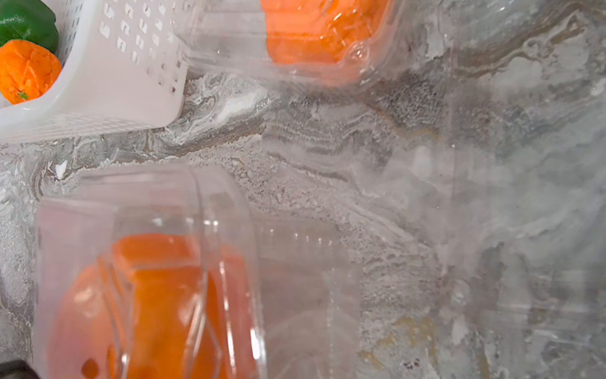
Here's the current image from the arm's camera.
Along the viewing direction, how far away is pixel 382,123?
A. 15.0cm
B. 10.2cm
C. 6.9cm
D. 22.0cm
D
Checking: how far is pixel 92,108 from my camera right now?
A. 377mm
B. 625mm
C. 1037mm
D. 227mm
D
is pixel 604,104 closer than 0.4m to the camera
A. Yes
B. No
A
